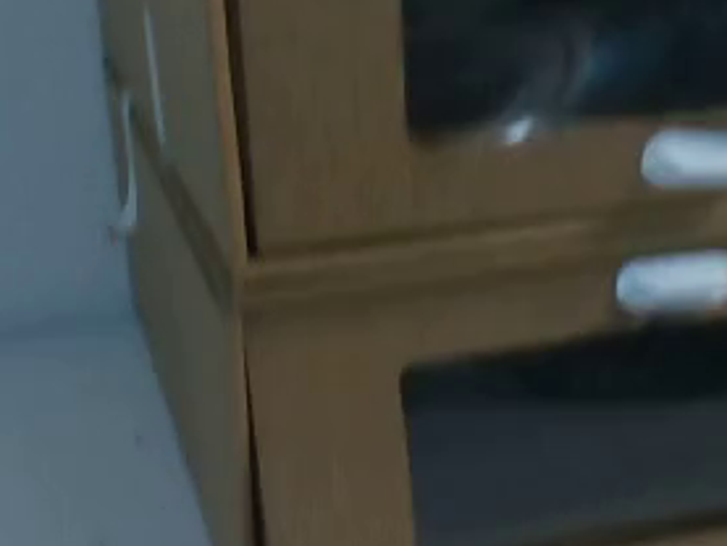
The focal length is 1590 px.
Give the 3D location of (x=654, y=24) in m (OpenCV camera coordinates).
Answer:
(0.083, -0.071, 0.453)

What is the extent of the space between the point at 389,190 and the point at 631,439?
0.393 ft

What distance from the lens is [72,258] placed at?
30.79 inches

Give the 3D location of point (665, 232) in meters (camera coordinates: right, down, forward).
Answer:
(0.091, -0.012, 0.476)

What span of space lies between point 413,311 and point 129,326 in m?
0.342

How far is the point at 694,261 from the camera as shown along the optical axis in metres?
0.482

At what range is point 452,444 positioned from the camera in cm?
48.2

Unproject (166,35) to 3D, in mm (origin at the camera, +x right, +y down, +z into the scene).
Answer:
(-62, -75, 502)

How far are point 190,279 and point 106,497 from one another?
13.9 cm

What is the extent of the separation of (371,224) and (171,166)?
0.357 ft

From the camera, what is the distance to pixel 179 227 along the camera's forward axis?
53.9 cm

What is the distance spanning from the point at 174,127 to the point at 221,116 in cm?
9.4

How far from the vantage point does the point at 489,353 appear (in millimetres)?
475

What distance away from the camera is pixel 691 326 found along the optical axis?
0.492 metres

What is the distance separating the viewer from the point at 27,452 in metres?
0.658

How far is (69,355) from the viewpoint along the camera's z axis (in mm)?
748

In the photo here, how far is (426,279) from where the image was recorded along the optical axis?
0.456 meters

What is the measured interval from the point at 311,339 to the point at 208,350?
0.169ft
